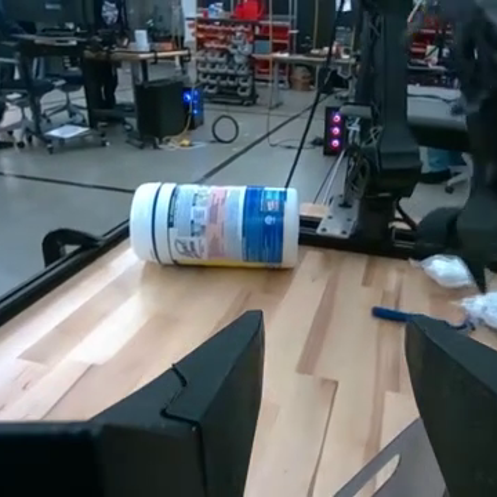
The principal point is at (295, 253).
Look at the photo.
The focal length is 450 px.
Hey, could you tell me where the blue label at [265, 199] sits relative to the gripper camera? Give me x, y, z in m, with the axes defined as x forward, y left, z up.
(0.564, 0.037, 0.067)
